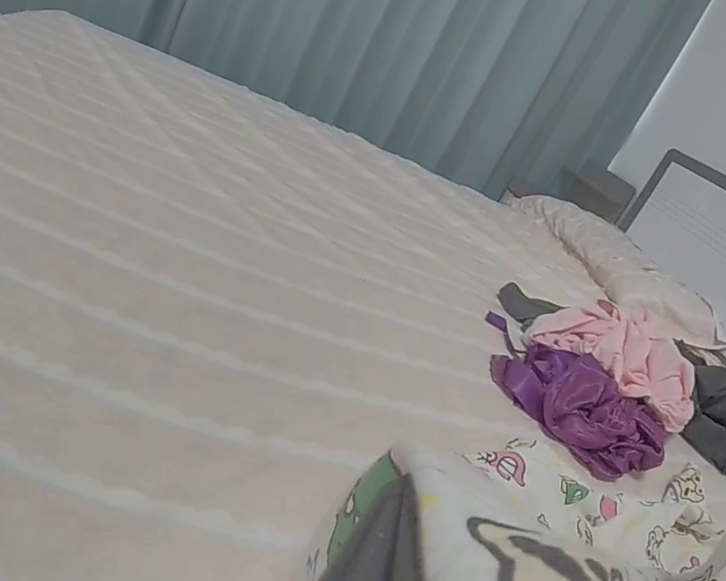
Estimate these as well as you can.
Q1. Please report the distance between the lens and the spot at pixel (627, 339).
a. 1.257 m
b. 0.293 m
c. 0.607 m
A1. c. 0.607 m

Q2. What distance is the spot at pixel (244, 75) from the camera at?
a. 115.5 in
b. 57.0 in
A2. b. 57.0 in

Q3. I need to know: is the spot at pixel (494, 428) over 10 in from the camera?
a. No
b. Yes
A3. b. Yes

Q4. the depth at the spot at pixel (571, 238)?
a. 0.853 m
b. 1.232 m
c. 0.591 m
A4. b. 1.232 m

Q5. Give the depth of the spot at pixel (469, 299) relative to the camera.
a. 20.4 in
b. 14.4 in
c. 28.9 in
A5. c. 28.9 in

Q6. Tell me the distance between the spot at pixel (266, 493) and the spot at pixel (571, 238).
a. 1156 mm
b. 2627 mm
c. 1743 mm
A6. a. 1156 mm

